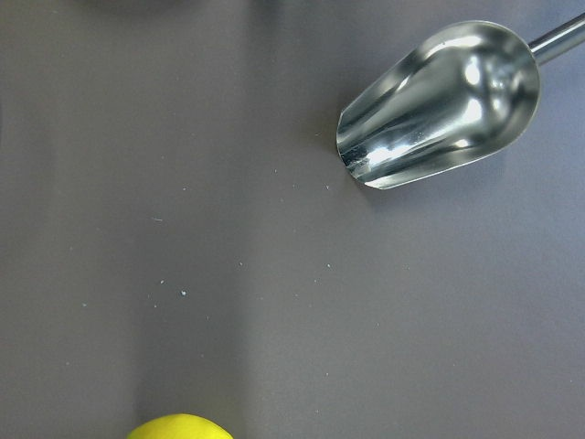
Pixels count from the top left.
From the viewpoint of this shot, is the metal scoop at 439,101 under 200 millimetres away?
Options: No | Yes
No
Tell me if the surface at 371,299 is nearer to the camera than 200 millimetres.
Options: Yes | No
No
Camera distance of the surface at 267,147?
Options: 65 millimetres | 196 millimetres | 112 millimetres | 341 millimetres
341 millimetres
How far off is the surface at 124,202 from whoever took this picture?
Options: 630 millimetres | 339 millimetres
339 millimetres
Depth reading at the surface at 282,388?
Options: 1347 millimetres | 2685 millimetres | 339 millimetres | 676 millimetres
339 millimetres
